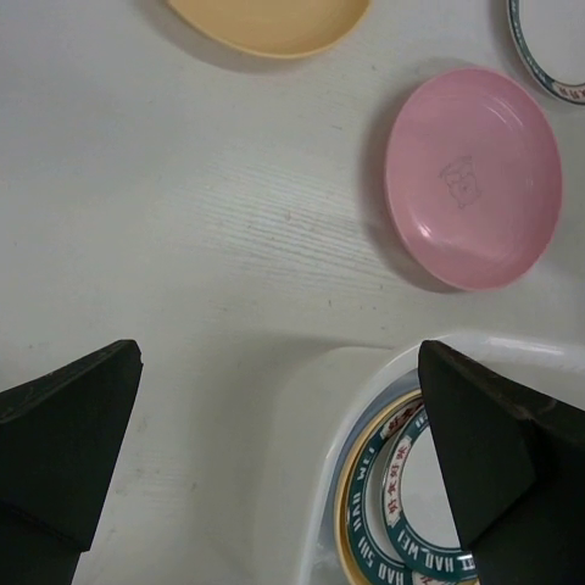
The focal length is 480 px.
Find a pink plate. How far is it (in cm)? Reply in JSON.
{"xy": [473, 173], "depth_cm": 44.6}
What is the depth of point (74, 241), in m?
0.330
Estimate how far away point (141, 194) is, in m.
0.345
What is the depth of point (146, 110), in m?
0.344
